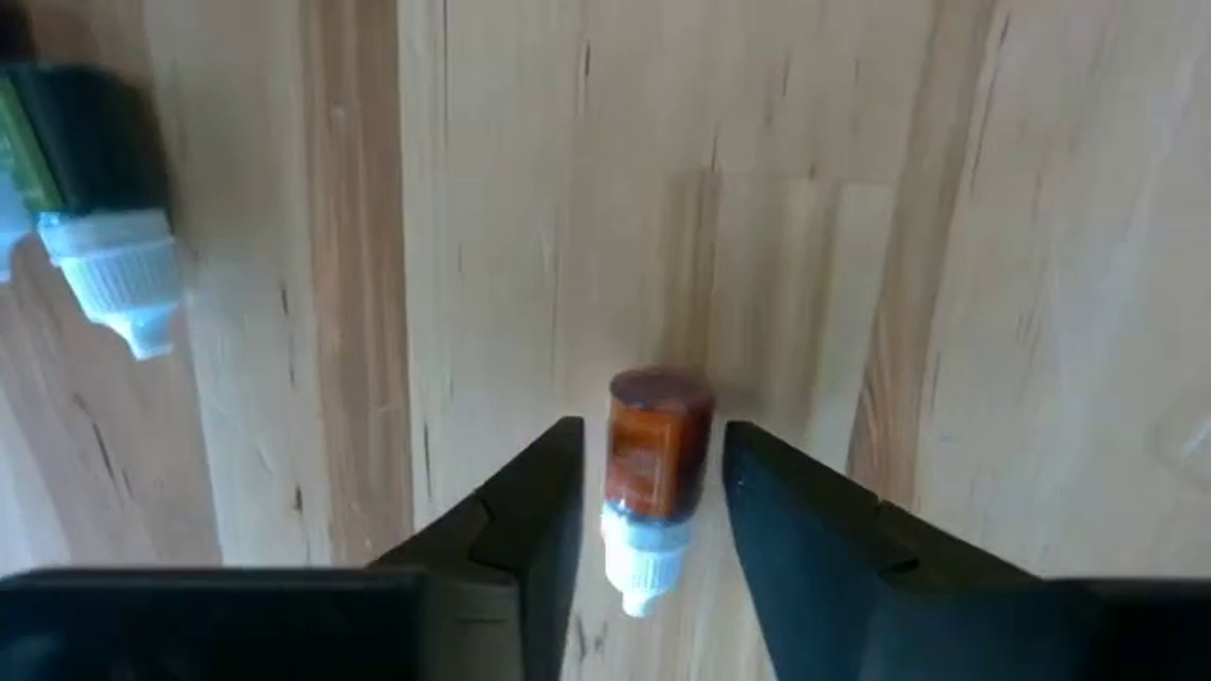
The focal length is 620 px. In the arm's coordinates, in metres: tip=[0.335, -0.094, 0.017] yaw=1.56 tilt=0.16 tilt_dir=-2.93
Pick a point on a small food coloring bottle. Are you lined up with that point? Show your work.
Small food coloring bottle: at (657, 466)
Where the gripper would land: (666, 453)
Offset right in the image ≈ -0.002 m
Offset up in the image ≈ 0.000 m
Image right, in the arm's axes = (cos(yaw), sin(yaw)) = (cos(1.56), sin(1.56)) = (0.011, 1.000)
Image up, in the arm's axes = (-sin(yaw), cos(yaw)) = (-1.000, 0.011)
Move = offset right × image right + offset up × image up = -0.002 × (0.011, 1.000) + 0.000 × (-1.000, 0.011) = (0.000, -0.002) m
Target = tip + move = (0.335, -0.094) + (0.000, -0.002) = (0.335, -0.096) m
Length of the move = √(0.000² + (-0.002)²) = 0.002 m
Lined up (within 0.02 m)? 0.002 < 0.02, so yes
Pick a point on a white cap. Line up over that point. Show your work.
White cap: at (125, 271)
Where the gripper would land: (666, 453)
Offset right in the image ≈ -0.091 m
Offset up in the image ≈ 0.033 m
Image right, in the arm's axes = (cos(yaw), sin(yaw)) = (cos(1.56), sin(1.56)) = (0.011, 1.000)
Image up, in the arm's axes = (-sin(yaw), cos(yaw)) = (-1.000, 0.011)
Move = offset right × image right + offset up × image up = -0.091 × (0.011, 1.000) + 0.033 × (-1.000, 0.011) = (-0.034, -0.091) m
Target = tip + move = (0.335, -0.094) + (-0.034, -0.091) = (0.301, -0.185) m
Length of the move = √((-0.034)² + (-0.091)²) = 0.097 m
Lined up before the move (within 0.02 m)? 0.097 ≥ 0.02, so no
